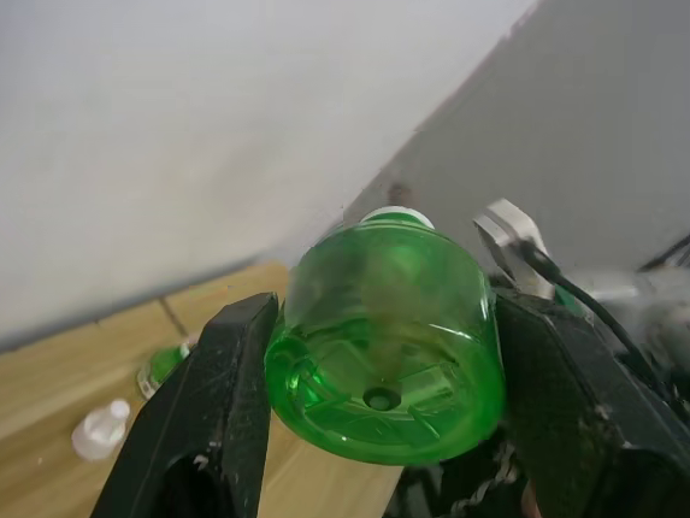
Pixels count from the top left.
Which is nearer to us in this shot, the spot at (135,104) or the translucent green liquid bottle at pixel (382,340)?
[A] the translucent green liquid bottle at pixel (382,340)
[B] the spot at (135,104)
A

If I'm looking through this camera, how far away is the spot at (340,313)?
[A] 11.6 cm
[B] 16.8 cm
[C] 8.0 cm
C

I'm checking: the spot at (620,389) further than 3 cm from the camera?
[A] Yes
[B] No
A

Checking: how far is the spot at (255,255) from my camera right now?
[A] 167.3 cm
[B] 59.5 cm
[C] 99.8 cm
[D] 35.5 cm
B

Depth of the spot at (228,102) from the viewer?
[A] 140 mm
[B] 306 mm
B

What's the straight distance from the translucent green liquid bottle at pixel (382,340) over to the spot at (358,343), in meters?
0.004 m

